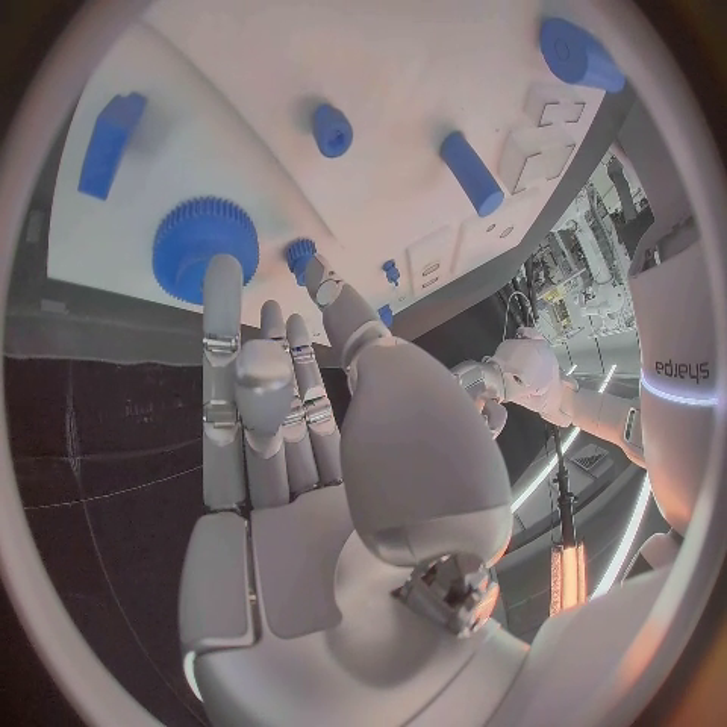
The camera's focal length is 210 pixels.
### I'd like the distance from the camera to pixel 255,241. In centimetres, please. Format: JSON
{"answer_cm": 9.8}

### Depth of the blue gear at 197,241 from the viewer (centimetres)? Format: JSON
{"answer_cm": 7.3}

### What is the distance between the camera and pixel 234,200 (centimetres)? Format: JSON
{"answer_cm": 8.2}

